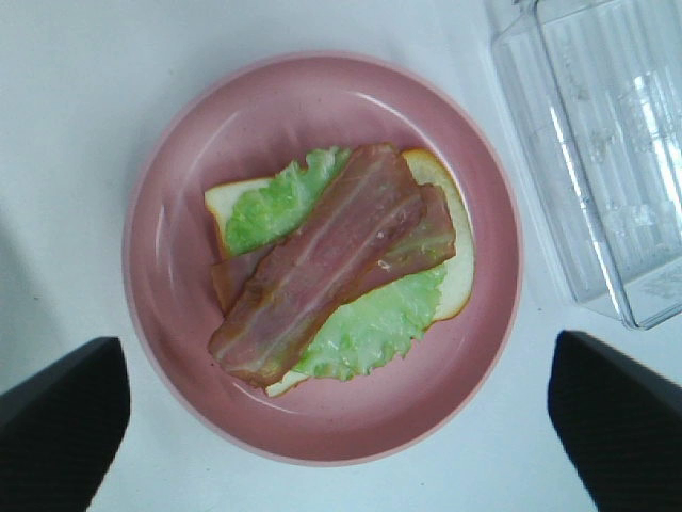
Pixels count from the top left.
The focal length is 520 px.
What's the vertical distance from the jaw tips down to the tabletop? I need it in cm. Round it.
Around 18 centimeters.
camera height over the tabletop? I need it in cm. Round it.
Around 29 centimeters.
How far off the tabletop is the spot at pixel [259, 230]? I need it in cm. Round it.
Around 3 centimeters.
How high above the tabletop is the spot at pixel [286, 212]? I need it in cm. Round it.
Around 3 centimeters.
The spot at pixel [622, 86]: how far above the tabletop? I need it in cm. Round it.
Around 0 centimeters.
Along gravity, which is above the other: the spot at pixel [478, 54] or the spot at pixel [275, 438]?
The spot at pixel [275, 438].
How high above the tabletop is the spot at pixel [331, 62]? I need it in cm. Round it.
Around 3 centimeters.
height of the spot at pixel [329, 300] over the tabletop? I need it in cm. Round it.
Around 3 centimeters.
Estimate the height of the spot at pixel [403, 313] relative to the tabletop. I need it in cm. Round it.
Around 3 centimeters.
